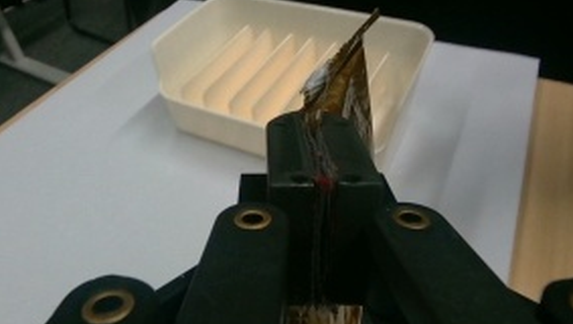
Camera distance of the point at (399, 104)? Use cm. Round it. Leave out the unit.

33

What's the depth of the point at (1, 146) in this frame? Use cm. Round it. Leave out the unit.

44

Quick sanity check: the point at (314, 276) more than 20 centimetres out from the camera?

Nope

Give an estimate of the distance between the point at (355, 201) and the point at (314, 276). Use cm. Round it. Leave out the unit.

2

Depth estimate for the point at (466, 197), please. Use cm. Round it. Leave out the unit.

38

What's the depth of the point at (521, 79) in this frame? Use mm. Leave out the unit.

482

